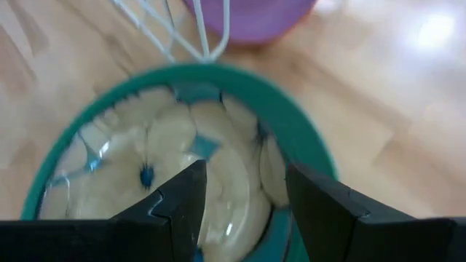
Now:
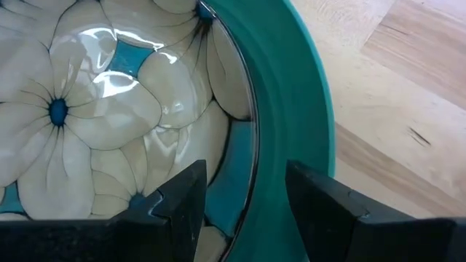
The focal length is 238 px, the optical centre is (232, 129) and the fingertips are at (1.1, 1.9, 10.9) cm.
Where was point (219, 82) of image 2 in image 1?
[267, 178]
